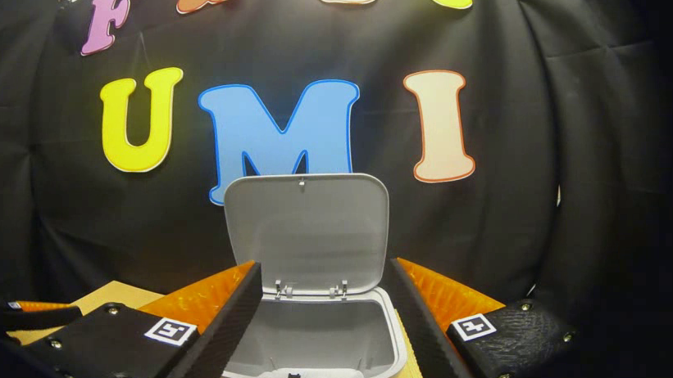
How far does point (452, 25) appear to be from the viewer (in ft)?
1.701

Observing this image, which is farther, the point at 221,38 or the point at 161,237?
the point at 161,237

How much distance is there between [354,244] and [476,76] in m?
0.567

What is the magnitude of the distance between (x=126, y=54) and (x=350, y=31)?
615 mm

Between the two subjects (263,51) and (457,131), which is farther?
(457,131)

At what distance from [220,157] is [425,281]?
19.79 inches

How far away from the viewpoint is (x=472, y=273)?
0.615 meters

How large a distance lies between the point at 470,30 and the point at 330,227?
0.690 meters

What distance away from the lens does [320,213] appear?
11.57 inches

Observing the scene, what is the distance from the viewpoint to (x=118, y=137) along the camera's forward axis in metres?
0.477

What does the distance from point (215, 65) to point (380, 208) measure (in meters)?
0.500

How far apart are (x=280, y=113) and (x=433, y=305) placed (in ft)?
1.636

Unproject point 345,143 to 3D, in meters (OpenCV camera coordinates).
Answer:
(0.019, -0.106, 0.534)

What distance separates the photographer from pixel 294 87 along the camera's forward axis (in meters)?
0.505

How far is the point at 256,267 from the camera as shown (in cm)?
14.9

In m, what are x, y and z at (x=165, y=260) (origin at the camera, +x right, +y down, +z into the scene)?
(-0.429, 0.227, 0.546)

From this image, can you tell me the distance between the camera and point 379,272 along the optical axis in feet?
1.092

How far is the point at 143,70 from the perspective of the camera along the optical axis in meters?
0.459

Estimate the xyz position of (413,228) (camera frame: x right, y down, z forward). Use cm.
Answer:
(17.8, 10.8, 58.5)

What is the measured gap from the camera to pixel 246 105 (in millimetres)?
498

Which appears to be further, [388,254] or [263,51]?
[388,254]
